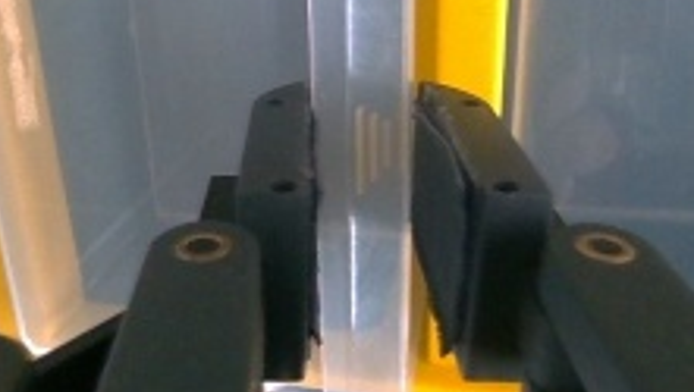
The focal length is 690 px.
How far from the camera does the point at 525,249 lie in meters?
0.08

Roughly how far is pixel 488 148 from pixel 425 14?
0.125 feet

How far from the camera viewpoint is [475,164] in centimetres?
8.0

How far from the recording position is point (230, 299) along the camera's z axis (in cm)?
6.4

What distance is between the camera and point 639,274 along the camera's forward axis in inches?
2.73

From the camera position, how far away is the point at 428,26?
11.2 cm

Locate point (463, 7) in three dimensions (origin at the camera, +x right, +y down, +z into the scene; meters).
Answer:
(0.020, -0.032, 0.114)

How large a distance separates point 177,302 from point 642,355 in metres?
0.04

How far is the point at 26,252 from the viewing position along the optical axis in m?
0.14

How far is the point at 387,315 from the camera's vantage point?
0.10m

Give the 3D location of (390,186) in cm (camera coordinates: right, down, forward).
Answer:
(0.6, -0.1, 9.3)

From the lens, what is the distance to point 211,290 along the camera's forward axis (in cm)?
6.5

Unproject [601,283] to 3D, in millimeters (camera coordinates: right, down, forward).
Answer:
(24, 8, 68)

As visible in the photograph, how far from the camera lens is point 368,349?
0.10 meters
